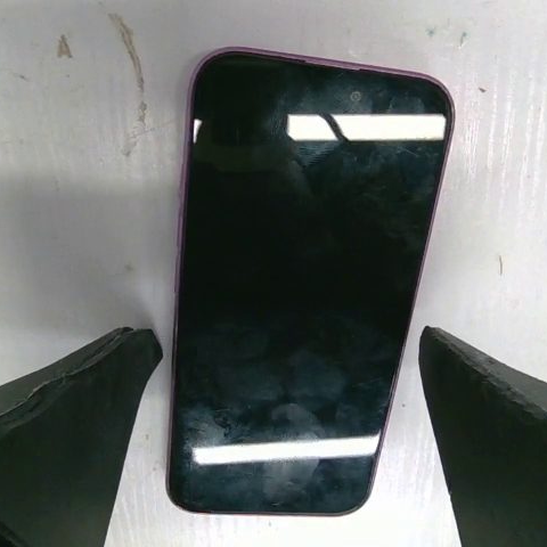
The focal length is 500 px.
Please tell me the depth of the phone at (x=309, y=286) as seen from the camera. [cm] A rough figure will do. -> 15
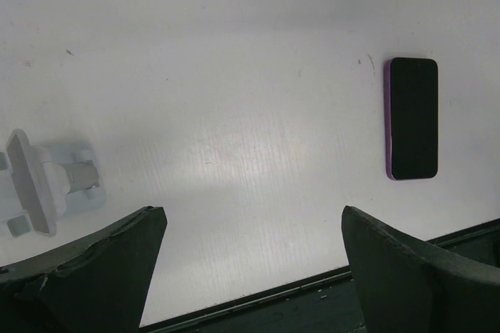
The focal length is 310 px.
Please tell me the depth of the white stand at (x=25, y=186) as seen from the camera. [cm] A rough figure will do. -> 19
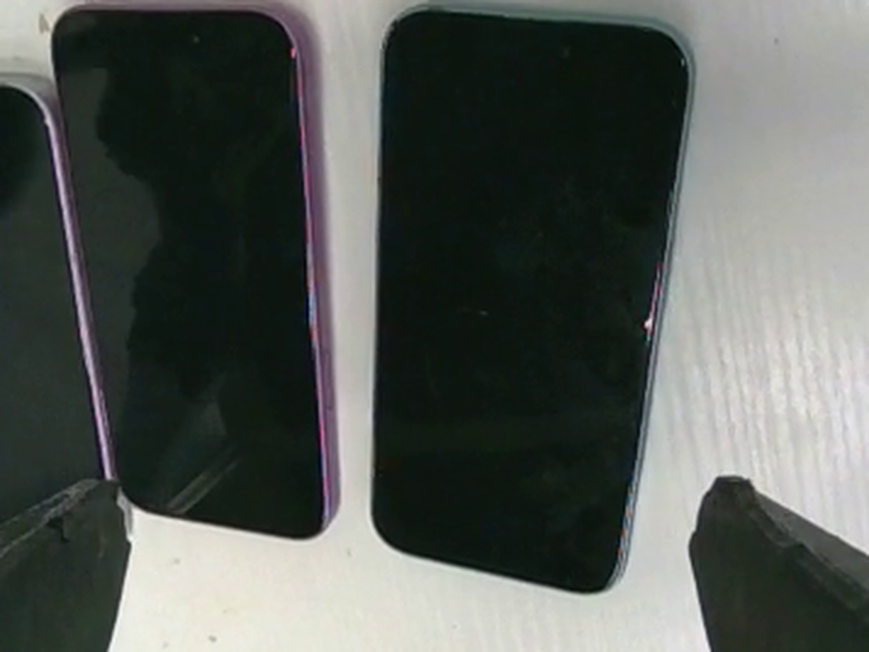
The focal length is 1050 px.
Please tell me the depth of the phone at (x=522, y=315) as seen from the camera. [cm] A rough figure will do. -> 26
